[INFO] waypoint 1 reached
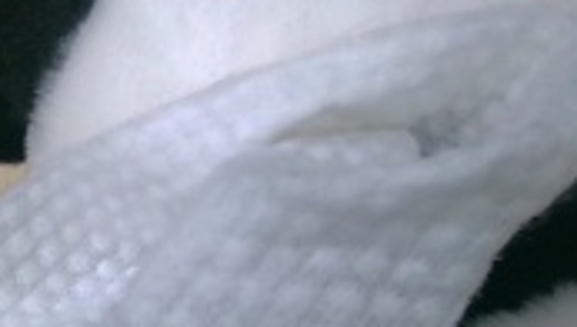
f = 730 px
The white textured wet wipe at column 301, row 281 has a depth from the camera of 8.9 cm.
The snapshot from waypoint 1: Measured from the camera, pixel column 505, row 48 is 10.5 cm away.
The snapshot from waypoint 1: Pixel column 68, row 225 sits 10.7 cm from the camera.
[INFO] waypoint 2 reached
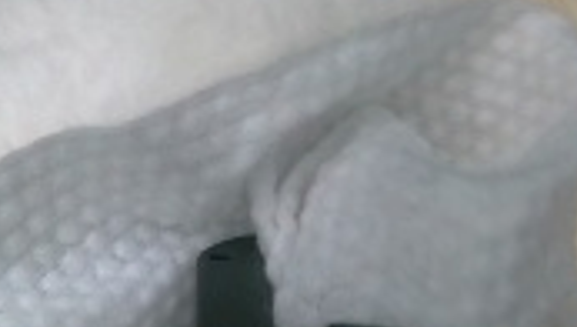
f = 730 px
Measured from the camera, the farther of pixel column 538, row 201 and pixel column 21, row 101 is pixel column 21, row 101.
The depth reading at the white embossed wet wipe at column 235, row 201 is 10.4 cm.
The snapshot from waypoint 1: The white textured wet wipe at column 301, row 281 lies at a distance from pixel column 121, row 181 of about 3.4 cm.
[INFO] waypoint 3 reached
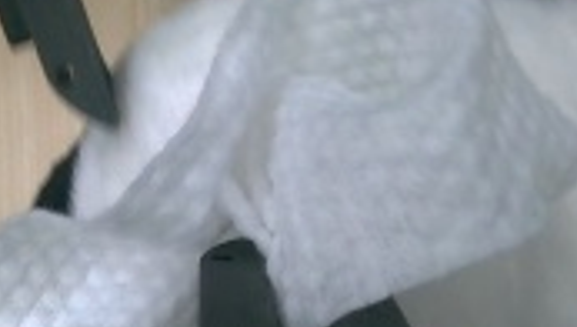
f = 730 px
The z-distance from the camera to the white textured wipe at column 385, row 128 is 9.8 cm.
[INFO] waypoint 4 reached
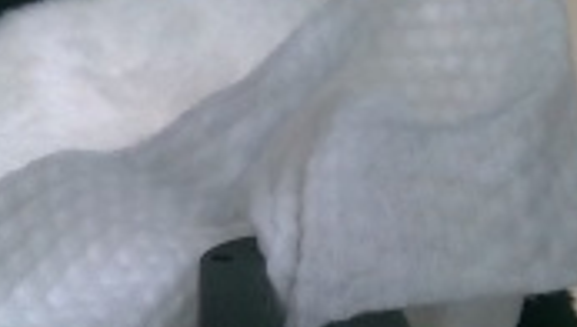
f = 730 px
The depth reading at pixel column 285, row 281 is 9.6 cm.
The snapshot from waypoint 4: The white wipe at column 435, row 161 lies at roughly 10.0 cm from the camera.
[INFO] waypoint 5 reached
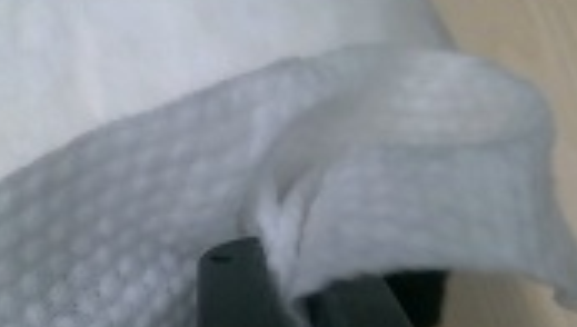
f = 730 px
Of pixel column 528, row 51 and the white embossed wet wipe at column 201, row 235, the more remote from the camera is pixel column 528, row 51.
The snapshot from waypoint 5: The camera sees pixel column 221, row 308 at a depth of 8.6 cm.
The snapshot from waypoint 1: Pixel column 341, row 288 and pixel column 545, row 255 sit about 12.0 cm from each other.
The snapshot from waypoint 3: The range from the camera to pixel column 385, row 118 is 9.9 cm.
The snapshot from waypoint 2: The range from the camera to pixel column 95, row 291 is 10.1 cm.
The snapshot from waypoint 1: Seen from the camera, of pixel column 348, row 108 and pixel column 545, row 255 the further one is pixel column 545, row 255.
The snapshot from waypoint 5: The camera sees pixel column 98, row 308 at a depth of 10.7 cm.
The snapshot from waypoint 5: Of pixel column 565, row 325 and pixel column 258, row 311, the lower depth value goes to pixel column 258, row 311.
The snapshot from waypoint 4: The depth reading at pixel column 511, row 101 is 10.3 cm.
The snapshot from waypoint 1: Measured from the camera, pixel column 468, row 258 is 9.5 cm away.
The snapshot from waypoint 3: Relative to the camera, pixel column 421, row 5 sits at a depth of 10.9 cm.
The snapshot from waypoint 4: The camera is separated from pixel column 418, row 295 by 9.4 cm.
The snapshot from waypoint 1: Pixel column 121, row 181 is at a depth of 10.7 cm.
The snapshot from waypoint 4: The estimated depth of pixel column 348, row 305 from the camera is 9.2 cm.
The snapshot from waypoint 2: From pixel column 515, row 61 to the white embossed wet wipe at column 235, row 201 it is 4.4 cm.
